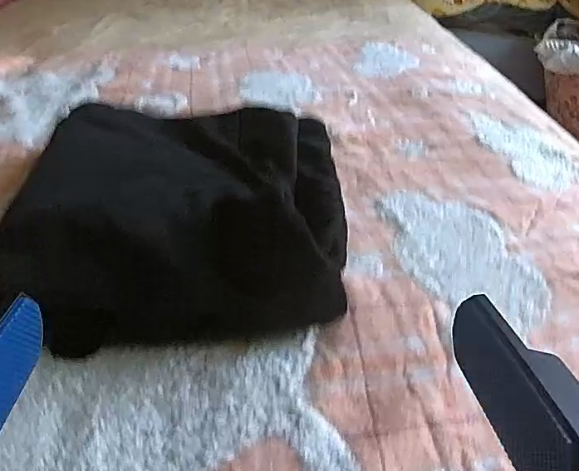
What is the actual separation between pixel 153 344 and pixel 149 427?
0.159 ft

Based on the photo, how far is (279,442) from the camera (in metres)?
0.217

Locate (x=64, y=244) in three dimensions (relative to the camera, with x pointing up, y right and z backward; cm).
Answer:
(-0.7, -11.3, -24.0)

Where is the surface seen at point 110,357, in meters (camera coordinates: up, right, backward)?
(-0.066, -0.091, -0.250)

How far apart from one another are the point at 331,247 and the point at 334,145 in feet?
0.719

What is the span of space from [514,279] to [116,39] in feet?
2.459

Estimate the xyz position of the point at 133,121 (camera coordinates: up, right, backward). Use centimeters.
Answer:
(8.9, -12.5, -38.6)

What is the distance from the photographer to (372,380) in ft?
0.801

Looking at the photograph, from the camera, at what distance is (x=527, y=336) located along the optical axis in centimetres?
26.3

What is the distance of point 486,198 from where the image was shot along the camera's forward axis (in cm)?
37.8

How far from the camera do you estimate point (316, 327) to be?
270mm

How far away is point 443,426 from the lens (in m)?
0.222

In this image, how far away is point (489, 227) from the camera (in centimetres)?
34.5

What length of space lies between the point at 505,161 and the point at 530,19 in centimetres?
134.2

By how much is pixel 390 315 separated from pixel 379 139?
0.227 m

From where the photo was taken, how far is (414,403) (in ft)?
0.761

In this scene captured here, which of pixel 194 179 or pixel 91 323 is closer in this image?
pixel 91 323

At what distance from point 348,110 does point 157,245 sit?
33.0 centimetres

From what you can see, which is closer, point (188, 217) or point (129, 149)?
point (188, 217)

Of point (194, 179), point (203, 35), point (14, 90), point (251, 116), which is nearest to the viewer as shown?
point (194, 179)

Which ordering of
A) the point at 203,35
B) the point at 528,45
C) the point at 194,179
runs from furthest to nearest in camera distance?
1. the point at 528,45
2. the point at 203,35
3. the point at 194,179

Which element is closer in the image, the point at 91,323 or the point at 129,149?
the point at 91,323

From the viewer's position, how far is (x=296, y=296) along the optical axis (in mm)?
243
